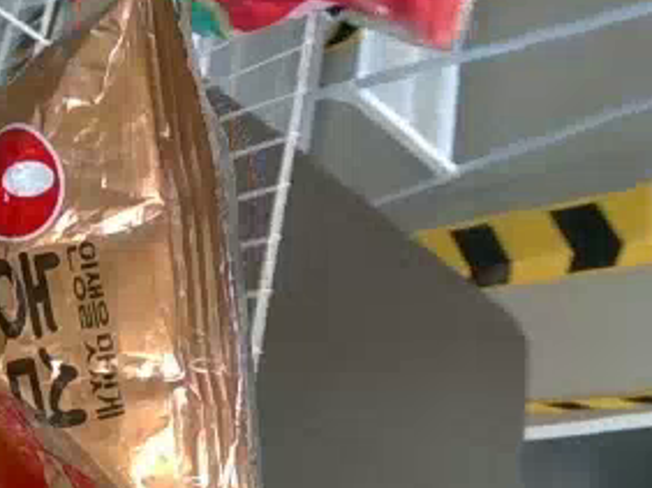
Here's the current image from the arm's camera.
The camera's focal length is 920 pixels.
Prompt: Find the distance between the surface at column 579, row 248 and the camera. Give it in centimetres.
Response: 152.4 cm.

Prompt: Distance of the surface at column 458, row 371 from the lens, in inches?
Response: 41.2 in.

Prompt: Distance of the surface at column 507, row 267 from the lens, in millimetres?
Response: 1600 mm.

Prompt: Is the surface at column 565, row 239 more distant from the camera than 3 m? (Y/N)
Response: N.

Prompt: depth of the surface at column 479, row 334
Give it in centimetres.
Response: 110.0 cm.

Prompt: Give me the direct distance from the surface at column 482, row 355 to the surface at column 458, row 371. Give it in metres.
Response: 0.059 m.

